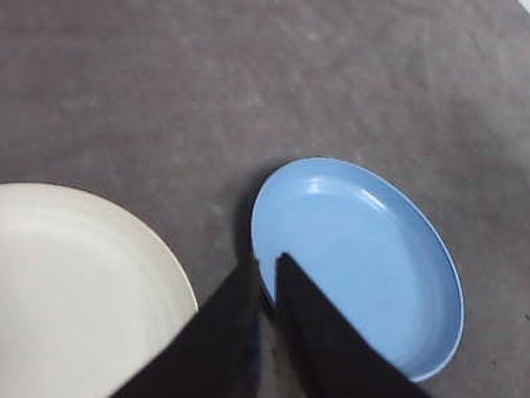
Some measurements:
[request] The white plate located at [18, 300] is the target. How far do I shift sideways and vertically to align?
[reply] left: 15.7 centimeters, down: 16.7 centimeters
[request] How far from the tips of my gripper is the blue plate located at [365, 246]?
[reply] approximately 43.5 centimeters
[request] find the forward offset of the white plate located at [18, 300] from the fingertips along the gripper's axis
[reply] approximately 21.8 centimeters
